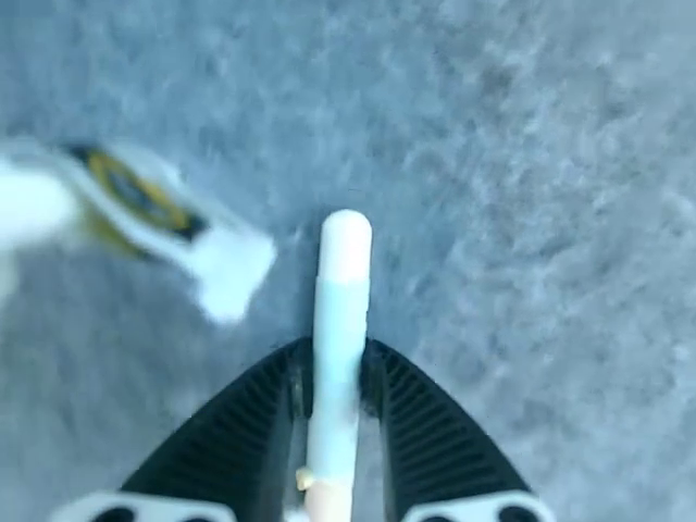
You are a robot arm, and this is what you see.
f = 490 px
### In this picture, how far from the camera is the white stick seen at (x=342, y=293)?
10.3 cm.

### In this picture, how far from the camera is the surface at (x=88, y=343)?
11.5 cm.

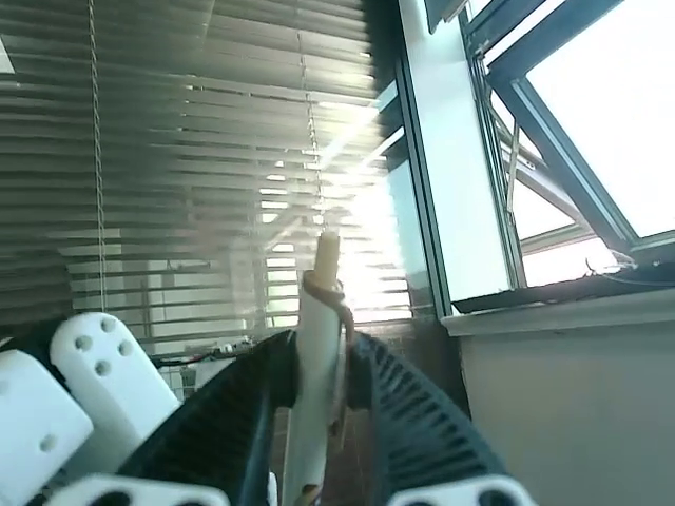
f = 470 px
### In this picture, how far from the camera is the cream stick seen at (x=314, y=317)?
11.5 cm.

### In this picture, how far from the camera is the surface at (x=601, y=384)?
53.7 cm.

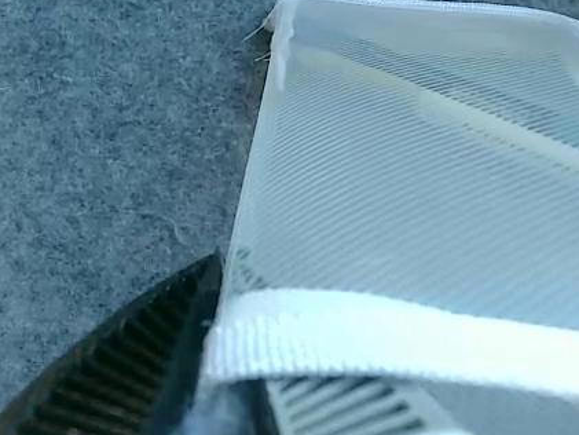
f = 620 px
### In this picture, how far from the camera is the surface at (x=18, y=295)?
25.3 cm.

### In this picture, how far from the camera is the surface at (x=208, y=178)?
26.3 cm.

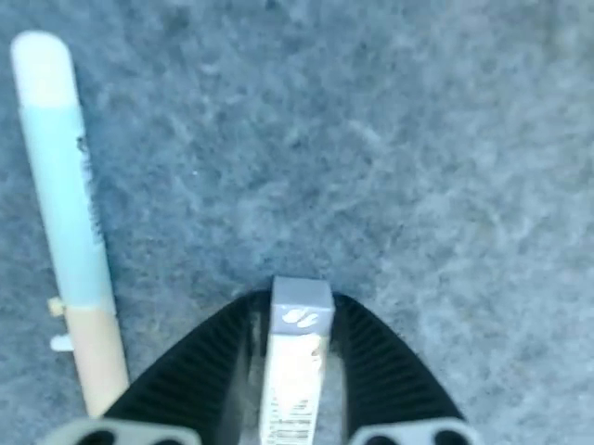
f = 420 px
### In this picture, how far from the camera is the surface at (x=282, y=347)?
10.7 cm.

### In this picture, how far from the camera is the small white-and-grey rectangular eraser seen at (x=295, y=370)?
11.0 cm.

